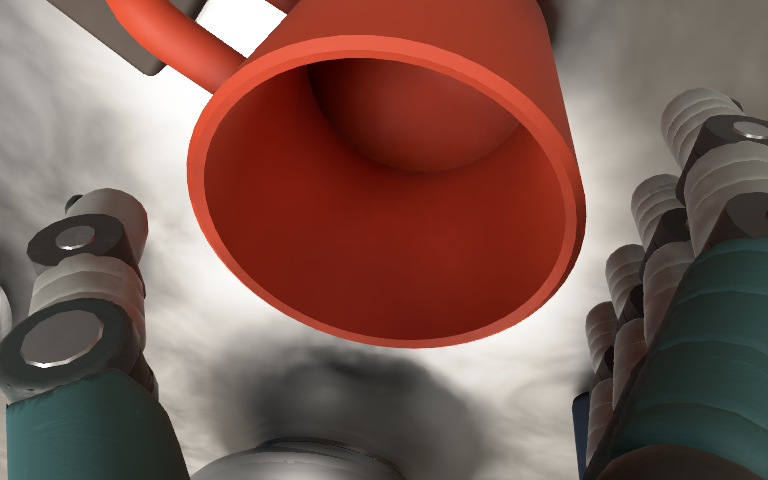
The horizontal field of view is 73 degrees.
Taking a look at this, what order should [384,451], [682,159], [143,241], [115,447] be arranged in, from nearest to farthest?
[115,447], [682,159], [143,241], [384,451]

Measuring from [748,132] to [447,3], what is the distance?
6.3cm

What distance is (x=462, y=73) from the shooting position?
3.48 inches

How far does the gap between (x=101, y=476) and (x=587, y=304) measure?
0.219m

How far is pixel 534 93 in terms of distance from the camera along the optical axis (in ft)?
0.312

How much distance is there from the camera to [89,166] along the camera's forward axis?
0.782ft

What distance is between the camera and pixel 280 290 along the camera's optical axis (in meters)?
0.145

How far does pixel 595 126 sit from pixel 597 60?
0.080 feet

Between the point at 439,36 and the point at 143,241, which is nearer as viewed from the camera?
the point at 439,36

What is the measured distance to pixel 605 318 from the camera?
0.514 ft

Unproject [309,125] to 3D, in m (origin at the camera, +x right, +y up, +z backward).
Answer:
(-0.026, 0.040, -0.181)

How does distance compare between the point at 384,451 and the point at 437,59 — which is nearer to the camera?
the point at 437,59

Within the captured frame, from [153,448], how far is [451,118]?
0.464 ft

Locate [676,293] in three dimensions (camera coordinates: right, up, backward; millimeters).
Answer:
(41, -7, -72)

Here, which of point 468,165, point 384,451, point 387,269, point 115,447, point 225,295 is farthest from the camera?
point 384,451

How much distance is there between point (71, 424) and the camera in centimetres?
8.0

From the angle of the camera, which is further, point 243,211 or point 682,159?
point 243,211

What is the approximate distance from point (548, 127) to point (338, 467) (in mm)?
307

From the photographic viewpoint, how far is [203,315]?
30.6 centimetres

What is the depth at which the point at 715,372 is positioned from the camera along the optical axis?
0.052m

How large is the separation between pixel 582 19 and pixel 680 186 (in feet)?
0.254

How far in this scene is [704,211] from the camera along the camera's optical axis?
0.086m

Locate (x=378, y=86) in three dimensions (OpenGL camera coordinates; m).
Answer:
(-0.002, 0.054, -0.180)
